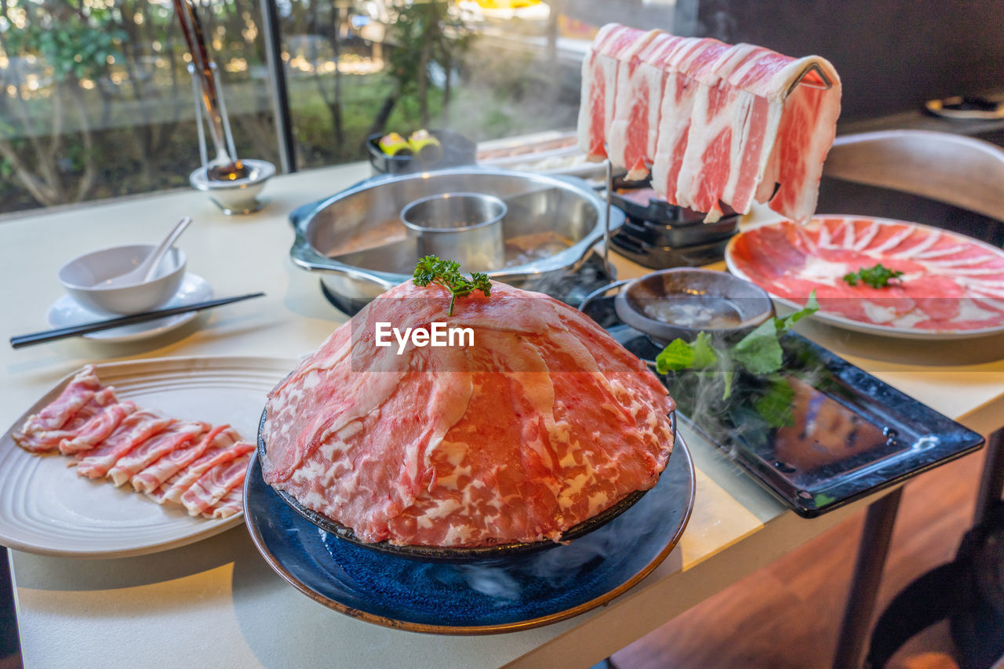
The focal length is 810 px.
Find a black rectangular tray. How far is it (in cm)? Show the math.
Position in the image: (822, 414)
Endpoints: (587, 311), (979, 447)
Size in the image = √((979 − 587)² + (447 − 311)²) = 415 px
Physical size ≈ 29.8 cm
Depth = focal length × physical size ÷ size in the image = 810 × 29.8 ÷ 415 = 58.2 cm
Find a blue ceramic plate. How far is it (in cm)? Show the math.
Position in the image: (476, 579)
Endpoints: (280, 573), (669, 553)
Size in the image = √((669 − 280)² + (573 − 553)²) = 390 px
Physical size ≈ 22.3 cm
Depth = focal length × physical size ÷ size in the image = 810 × 22.3 ÷ 390 = 46.3 cm
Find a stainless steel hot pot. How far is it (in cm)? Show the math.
Position in the image: (401, 252)
Endpoints: (293, 243), (619, 213)
Size in the image = √((619 − 293)² + (243 − 213)²) = 327 px
Physical size ≈ 36.5 cm
Depth = focal length × physical size ÷ size in the image = 810 × 36.5 ÷ 327 = 90.4 cm
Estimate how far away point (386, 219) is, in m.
0.955
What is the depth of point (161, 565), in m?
0.520
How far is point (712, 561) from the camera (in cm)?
52.4
